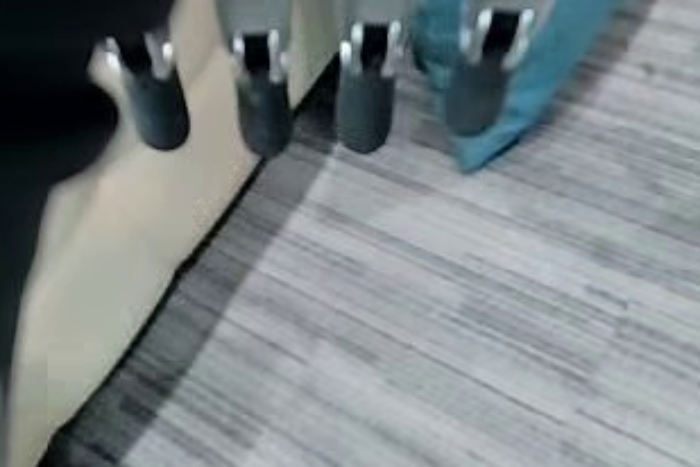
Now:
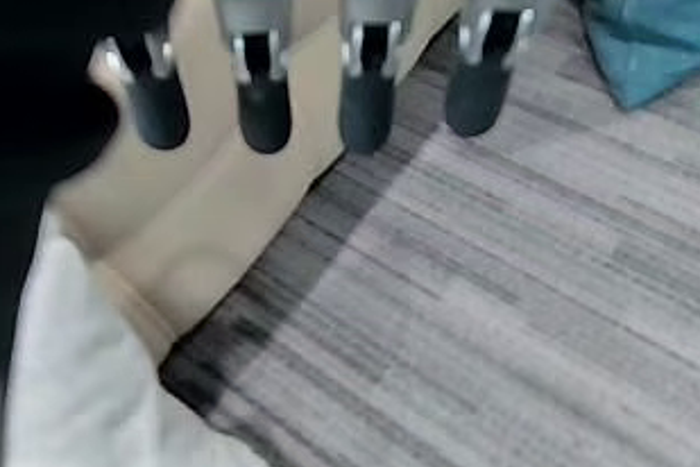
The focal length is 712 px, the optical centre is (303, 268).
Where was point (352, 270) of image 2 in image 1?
[227, 342]
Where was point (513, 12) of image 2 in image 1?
on the gripper
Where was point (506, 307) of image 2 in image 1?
[367, 365]
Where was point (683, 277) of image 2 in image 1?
[522, 324]
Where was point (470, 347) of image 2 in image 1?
[335, 407]
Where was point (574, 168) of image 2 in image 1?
[425, 228]
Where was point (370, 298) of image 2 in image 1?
[246, 366]
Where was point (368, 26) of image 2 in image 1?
on the gripper
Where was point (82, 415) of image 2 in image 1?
out of view
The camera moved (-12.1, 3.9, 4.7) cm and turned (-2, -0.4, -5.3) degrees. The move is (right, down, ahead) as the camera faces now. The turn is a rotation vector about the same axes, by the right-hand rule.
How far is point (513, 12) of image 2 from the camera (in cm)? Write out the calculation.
In image 1: it moves with the camera, so can't triangulate
Estimated depth: about 12.7 cm
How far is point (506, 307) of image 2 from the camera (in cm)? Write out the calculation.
In image 1: (367, 365)
Lens distortion: small
Corrected for the turn = (367, 365) rotated by (2, 0.4, 5.3) degrees = (364, 346)
Disparity in x = 364 - 506 = -142 px
Pixels from centre = 364 - 303 = 61 px
Depth = (focal length * move right - pixels from centre * move ahead) / disparity = (712 * (-12.1) - 61 * 4.7) / (-142) = (-8615.2 - 286.7) / (-142) = -8901.9 / (-142) = 62.7 cm
